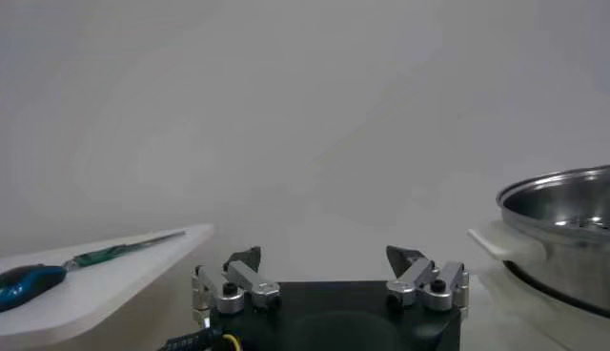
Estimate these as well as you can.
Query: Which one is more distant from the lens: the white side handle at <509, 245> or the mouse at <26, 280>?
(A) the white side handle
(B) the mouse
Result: (B) the mouse
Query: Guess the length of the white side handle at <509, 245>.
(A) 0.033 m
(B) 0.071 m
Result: (B) 0.071 m
